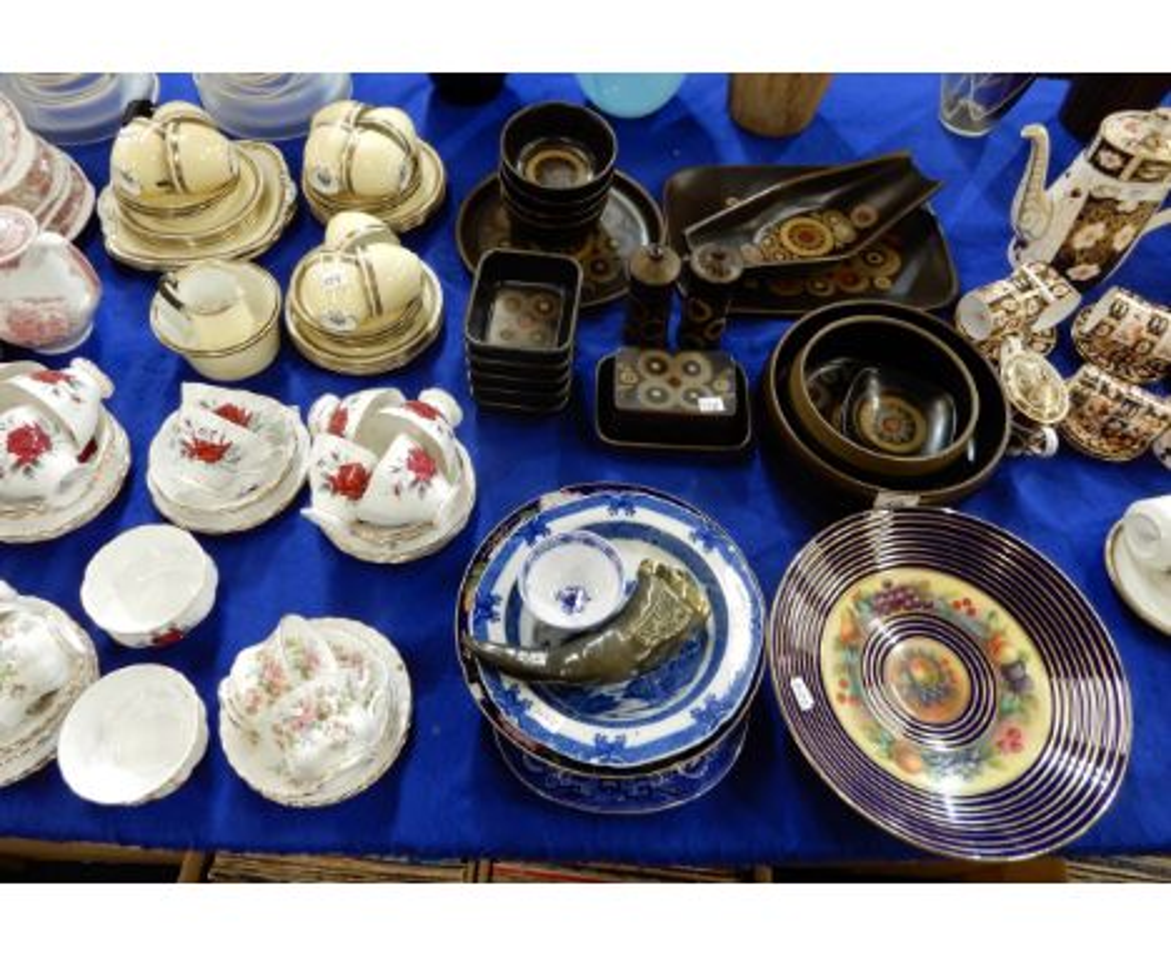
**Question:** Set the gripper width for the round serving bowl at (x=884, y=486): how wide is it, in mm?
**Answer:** Approx. 242 millimeters.

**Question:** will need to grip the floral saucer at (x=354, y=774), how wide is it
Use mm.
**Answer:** Approx. 156 millimeters.

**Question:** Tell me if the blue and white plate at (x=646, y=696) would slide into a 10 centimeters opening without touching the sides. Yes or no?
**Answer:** No.

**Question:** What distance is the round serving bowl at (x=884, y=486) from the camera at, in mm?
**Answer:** Approx. 1119 millimeters.

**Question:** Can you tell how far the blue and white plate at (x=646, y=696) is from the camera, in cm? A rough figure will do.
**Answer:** Approx. 102 centimeters.

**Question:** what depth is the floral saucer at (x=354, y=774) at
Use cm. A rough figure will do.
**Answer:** Approx. 100 centimeters.

